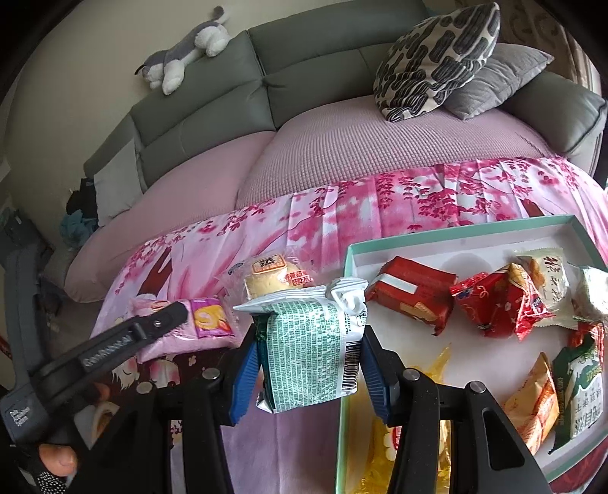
Relative to the camera, pixel [153, 386] sits at a depth of 6.4 centimetres.
Of the pair the grey sofa at [304, 68] and the teal-rimmed box at [347, 258], the one farther out is the grey sofa.
Looking through the camera, pixel [354, 79] is about 61.3 centimetres away.
The depth of pixel [150, 219] is 58.1 centimetres.
The z-distance from the camera to pixel [393, 206] is 26.4 centimetres.
The camera sees pixel [207, 262] at a depth of 31.9 centimetres.
Between pixel [240, 263] and pixel [419, 340], the greater distance from the camera belongs to pixel [240, 263].
